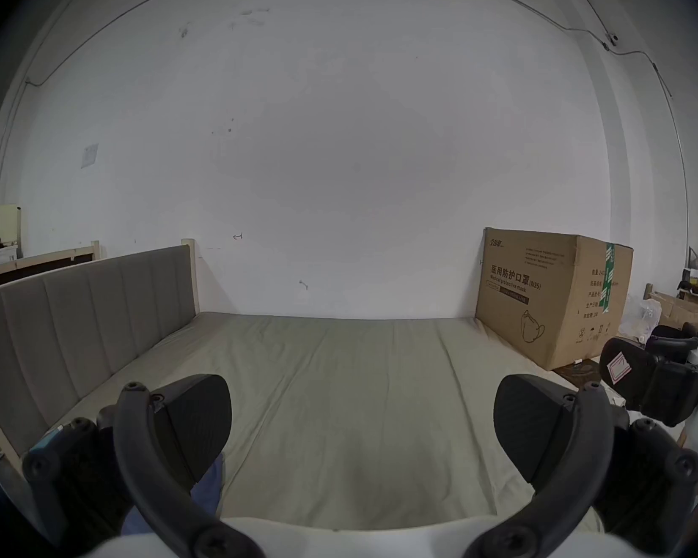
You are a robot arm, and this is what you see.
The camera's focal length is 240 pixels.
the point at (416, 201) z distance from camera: 42.5 in
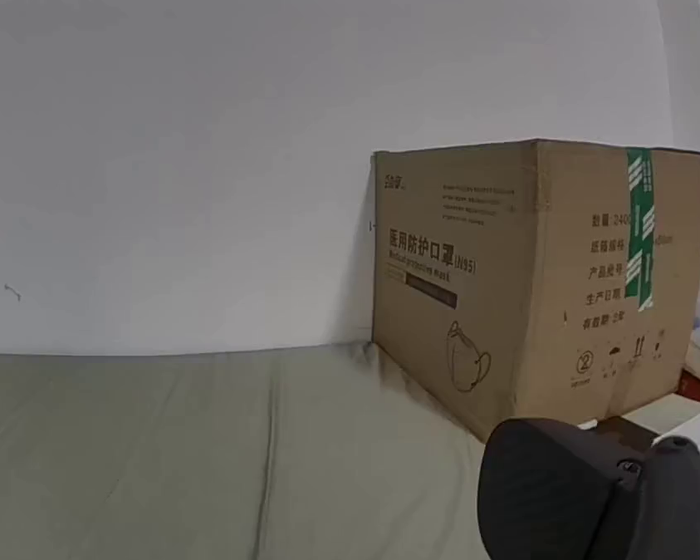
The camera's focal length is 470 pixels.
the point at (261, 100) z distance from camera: 41.8 in
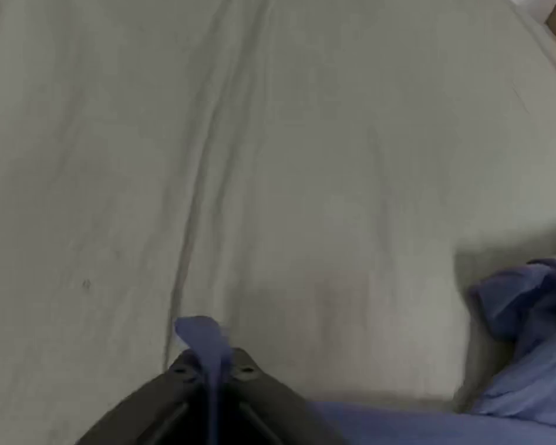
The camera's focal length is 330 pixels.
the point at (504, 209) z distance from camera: 7.9 in
